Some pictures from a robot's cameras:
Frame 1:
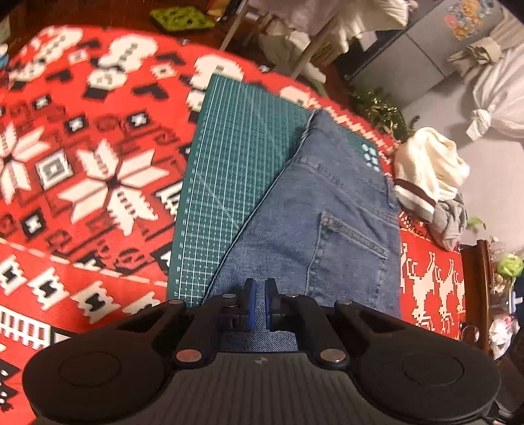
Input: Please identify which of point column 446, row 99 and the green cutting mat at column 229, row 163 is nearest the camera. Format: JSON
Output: {"value": "green cutting mat at column 229, row 163"}
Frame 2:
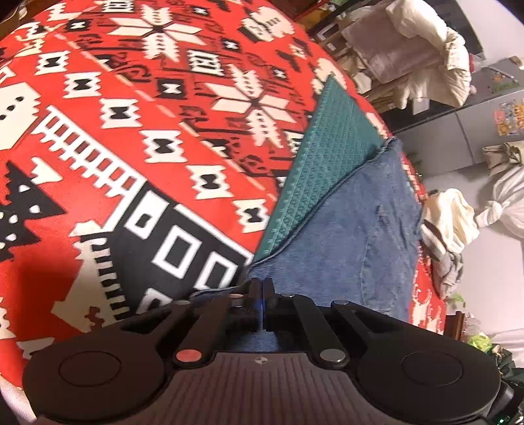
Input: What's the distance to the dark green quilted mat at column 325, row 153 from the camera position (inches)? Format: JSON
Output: {"value_in": 10.3}
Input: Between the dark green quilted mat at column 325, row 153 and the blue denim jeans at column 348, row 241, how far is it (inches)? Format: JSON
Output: {"value_in": 4.0}
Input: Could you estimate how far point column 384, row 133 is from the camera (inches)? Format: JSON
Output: {"value_in": 15.9}
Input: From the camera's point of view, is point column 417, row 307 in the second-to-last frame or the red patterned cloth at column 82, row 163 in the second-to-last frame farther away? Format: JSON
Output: {"value": "point column 417, row 307 in the second-to-last frame"}
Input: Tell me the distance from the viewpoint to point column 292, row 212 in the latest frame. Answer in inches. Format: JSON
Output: {"value_in": 8.5}
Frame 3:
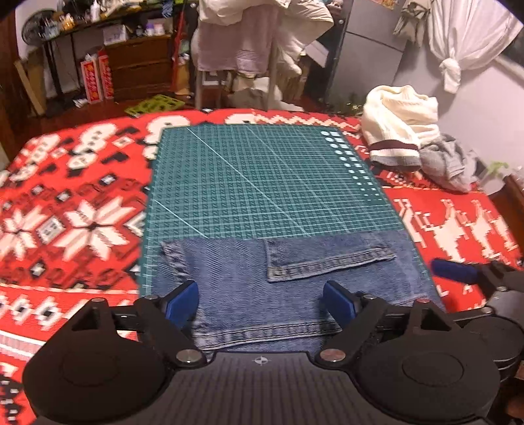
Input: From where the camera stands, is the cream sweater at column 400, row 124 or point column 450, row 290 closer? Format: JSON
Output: {"value": "point column 450, row 290"}
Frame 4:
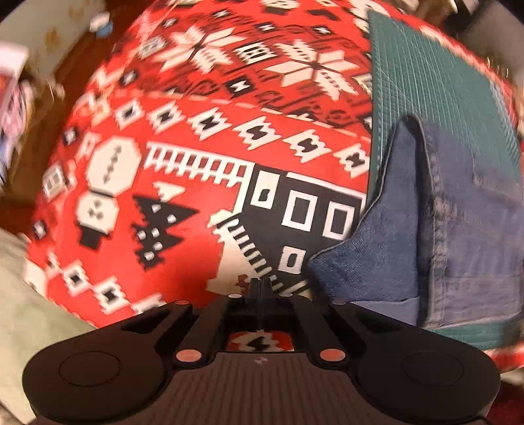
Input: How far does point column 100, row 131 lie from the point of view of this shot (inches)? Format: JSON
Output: {"value_in": 7.7}
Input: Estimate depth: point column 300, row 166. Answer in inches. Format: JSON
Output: {"value_in": 7.7}
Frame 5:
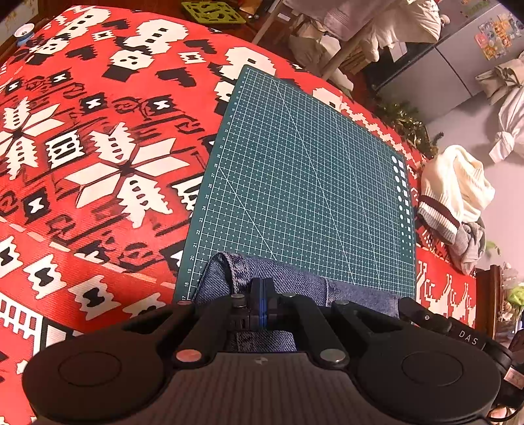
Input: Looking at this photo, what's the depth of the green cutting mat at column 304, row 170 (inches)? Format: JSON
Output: {"value_in": 9.7}
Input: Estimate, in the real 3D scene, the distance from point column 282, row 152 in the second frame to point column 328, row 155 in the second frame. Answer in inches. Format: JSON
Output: {"value_in": 2.8}
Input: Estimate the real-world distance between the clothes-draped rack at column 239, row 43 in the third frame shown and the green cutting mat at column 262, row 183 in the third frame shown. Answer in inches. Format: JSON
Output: {"value_in": 32.2}
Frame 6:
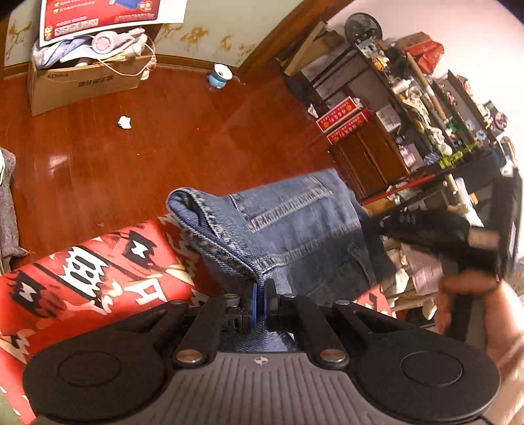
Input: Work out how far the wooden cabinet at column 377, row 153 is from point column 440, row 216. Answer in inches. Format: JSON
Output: {"value_in": 66.7}
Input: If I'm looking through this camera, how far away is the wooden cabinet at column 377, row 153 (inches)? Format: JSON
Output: {"value_in": 63.6}
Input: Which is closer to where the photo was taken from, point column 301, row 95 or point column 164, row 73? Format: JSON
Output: {"value": "point column 164, row 73"}
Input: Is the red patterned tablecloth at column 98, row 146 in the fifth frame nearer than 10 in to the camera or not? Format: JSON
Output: {"value": true}
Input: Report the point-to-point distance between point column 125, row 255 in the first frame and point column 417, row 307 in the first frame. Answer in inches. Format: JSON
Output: {"value_in": 15.7}
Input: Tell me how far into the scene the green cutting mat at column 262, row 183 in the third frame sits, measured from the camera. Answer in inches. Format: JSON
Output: {"value_in": 11.1}
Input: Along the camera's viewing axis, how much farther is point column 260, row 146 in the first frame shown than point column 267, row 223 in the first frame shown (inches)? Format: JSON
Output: {"value_in": 2.2}
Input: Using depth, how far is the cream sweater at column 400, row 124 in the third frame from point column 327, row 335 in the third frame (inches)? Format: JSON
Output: {"value_in": 13.6}
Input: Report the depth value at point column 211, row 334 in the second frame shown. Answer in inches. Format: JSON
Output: {"value_in": 2.7}
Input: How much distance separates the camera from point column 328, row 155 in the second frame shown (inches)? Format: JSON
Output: {"value_in": 10.4}
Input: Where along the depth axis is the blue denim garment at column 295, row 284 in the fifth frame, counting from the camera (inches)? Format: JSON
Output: {"value_in": 6.9}
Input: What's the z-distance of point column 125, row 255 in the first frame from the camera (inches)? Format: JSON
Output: {"value_in": 6.7}
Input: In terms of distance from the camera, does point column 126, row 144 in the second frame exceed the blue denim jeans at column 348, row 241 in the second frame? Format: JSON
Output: {"value": false}
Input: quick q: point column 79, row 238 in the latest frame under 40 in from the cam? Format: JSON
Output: {"value": true}
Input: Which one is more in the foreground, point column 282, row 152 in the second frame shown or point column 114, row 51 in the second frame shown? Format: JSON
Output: {"value": "point column 114, row 51 in the second frame shown"}
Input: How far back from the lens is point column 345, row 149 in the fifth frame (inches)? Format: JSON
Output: {"value_in": 11.4}
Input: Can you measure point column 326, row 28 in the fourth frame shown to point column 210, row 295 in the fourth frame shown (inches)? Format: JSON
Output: {"value_in": 12.9}
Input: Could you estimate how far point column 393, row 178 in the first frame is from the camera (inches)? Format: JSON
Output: {"value_in": 15.1}
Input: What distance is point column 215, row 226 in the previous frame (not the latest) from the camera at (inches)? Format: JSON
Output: {"value_in": 7.5}
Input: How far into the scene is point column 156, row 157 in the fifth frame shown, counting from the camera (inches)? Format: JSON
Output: {"value_in": 7.2}
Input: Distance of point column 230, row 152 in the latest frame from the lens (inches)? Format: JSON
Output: {"value_in": 43.0}
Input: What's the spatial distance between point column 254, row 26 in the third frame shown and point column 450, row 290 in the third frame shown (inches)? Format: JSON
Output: {"value_in": 38.9}
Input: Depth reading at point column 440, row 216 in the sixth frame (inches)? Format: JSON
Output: {"value_in": 6.8}
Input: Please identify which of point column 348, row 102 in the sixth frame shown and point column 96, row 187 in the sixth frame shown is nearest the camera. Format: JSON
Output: {"value": "point column 96, row 187 in the sixth frame shown"}
